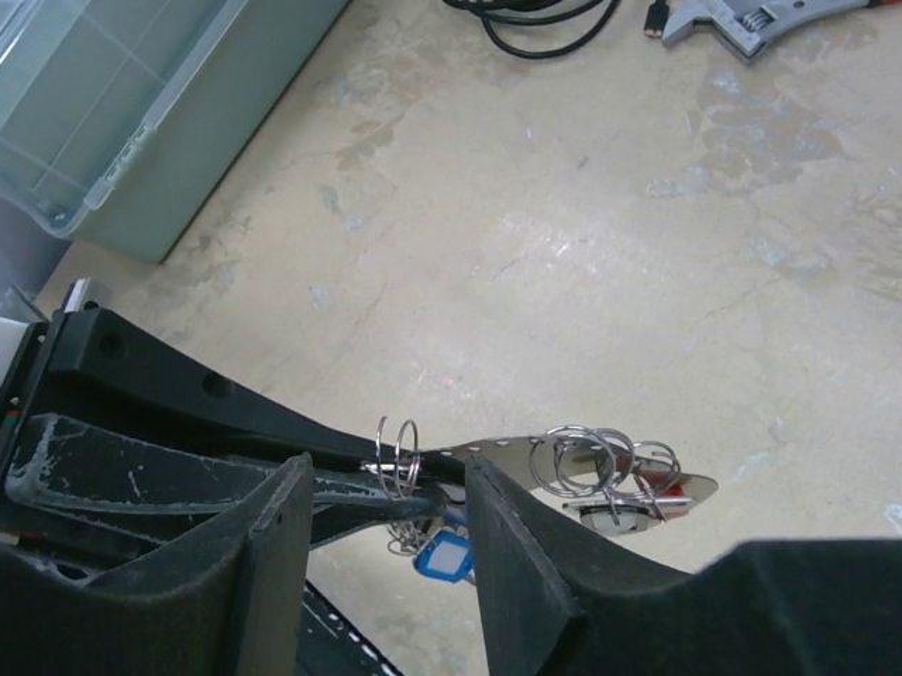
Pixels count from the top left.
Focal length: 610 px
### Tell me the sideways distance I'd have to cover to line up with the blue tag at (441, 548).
Right: 18 mm

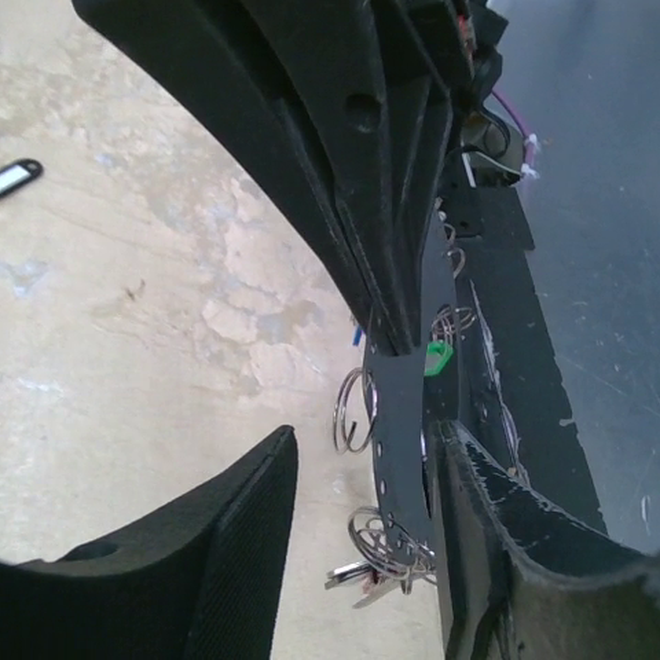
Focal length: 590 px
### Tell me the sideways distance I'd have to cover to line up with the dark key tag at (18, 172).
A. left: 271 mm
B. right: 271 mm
A

